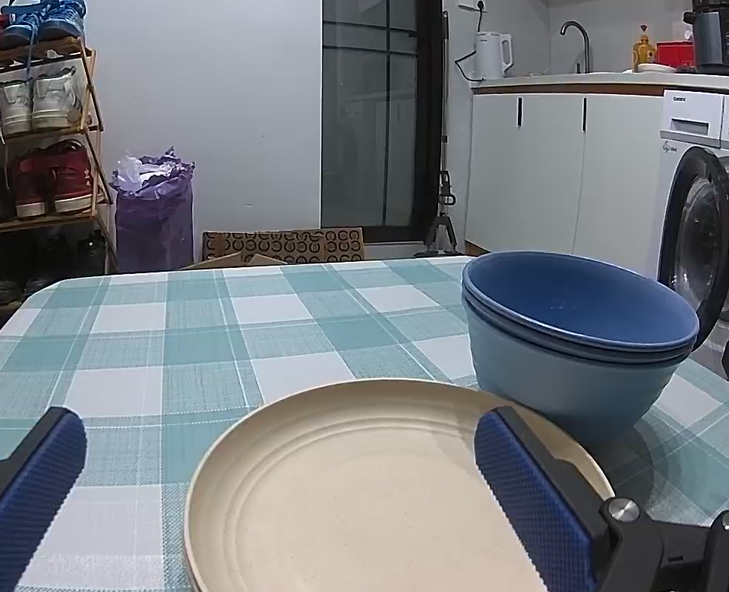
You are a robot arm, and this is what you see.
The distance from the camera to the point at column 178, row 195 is 99 centimeters.
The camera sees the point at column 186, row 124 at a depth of 119 centimeters.
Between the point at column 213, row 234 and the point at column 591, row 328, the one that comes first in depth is the point at column 591, row 328.
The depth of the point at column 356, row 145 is 207 centimeters.
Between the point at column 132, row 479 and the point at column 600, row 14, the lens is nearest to the point at column 132, row 479.
